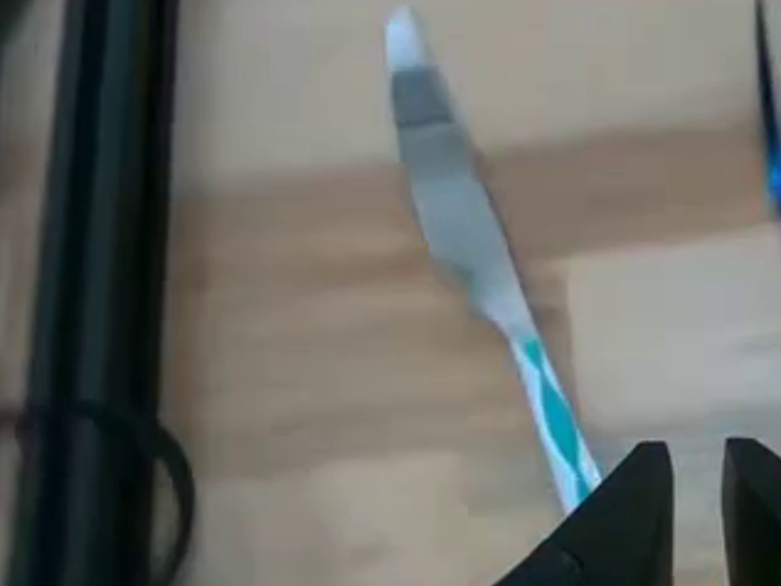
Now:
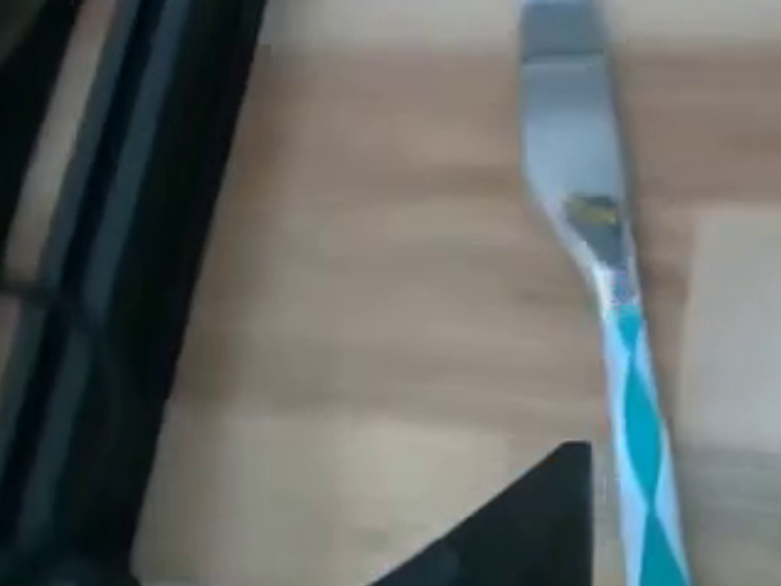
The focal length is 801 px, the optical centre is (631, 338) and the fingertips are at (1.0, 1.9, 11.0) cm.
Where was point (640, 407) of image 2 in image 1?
[556, 408]
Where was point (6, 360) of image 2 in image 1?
[10, 484]
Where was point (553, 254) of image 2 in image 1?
[461, 311]
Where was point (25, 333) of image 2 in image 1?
[19, 459]
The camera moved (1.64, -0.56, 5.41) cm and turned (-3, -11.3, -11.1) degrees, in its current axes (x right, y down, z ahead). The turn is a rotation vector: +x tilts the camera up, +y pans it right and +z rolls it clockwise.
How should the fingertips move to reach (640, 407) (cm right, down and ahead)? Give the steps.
In image 1: (556, 408)
Lens distortion: small
Corrected for the turn = (556, 408) rotated by (3, 11.3, 11.1) degrees = (706, 366)
Disparity in x = 706 - 640 = 66 px
Pixels from centre = 706 - 631 = 75 px
Depth = (focal length * move right - pixels from centre * move ahead) / disparity = (801 * 1.64 - 75 * 5.41) / 66 = (1313.64 - 405.75) / 66 = 907.89 / 66 = 13.8 cm
Right of the camera = (x - centre x) * depth / focal length = (640 - 631) * 13.8 / 801 = 0.2 cm
Down from the camera = (y - centre y) * depth / focal length = (407 - 338) * 13.8 / 801 = 1.2 cm
Offset = (right, down, depth) - fingertips = (0.2, 1.2, 13.8) - (1.0, 1.9, 11.0) = (-0.8, -0.7, 2.8) cm
Would closing now pinch that exact spot? no
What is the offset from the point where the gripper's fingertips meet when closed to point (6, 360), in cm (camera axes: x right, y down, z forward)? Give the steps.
In image 1: (10, 484)
Lens distortion: small
Corrected for the turn = (10, 484) rotated by (3, 11.3, 11.1) degrees = (223, 334)
Disparity in x = 223 - 6 = 217 px
Pixels from centre = 223 - 631 = -408 px
Depth = (focal length * move right - pixels from centre * move ahead) / disparity = (801 * 1.64 - (-408) * 5.41) / 217 = (1313.64 - (-2207.28)) / 217 = 3520.92 / 217 = 16.2 cm
Right of the camera ~ -12.8 cm
Down from the camera ~ 0.5 cm
Offset = (right, down, depth) - fingertips = (-12.8, 0.5, 16.2) - (1.0, 1.9, 11.0) = (-13.8, -1.4, 5.2) cm
Would closing now pinch that exact spot? no
